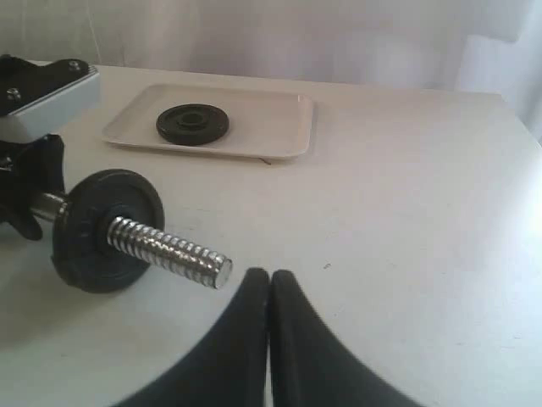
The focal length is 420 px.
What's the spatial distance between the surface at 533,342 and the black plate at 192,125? 40.9 cm
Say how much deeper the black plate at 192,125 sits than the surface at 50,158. 22.2 cm
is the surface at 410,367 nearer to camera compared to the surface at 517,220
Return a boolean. true
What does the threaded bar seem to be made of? It seems to be made of shiny metal.
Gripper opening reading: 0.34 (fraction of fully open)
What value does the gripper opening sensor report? The gripper opening sensor reports 0.34 of fully open.
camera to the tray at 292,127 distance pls 55.3 cm
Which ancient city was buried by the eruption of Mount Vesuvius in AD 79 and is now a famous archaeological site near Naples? Pompeii was buried by the eruption of Mount Vesuvius in AD 79.
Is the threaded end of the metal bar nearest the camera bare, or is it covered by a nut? The near end of the bar is bare, with no nut covering it.
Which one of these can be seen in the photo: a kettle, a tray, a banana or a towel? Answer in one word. Tray
